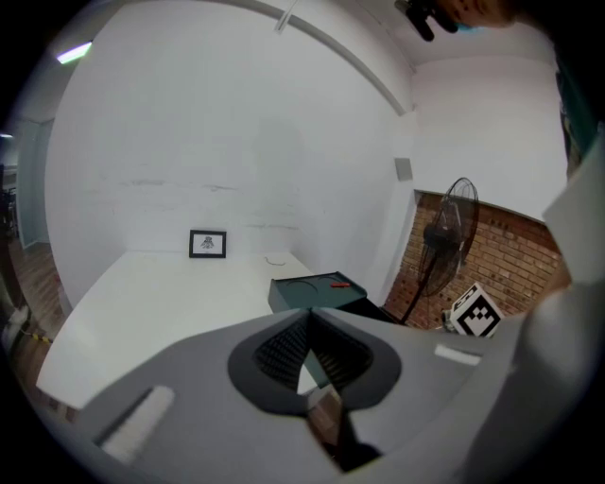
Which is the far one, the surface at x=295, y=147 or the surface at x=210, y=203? The surface at x=295, y=147.
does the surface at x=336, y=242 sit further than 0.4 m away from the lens Yes.
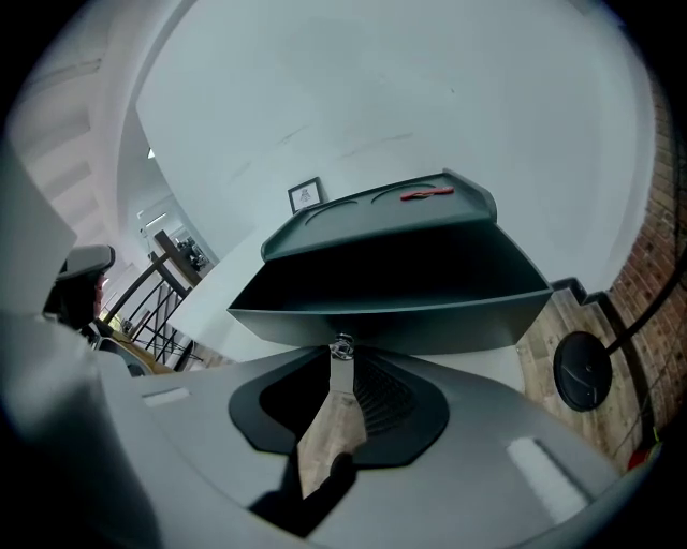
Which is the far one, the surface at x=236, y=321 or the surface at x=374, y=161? The surface at x=374, y=161.
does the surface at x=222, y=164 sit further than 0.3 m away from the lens Yes.
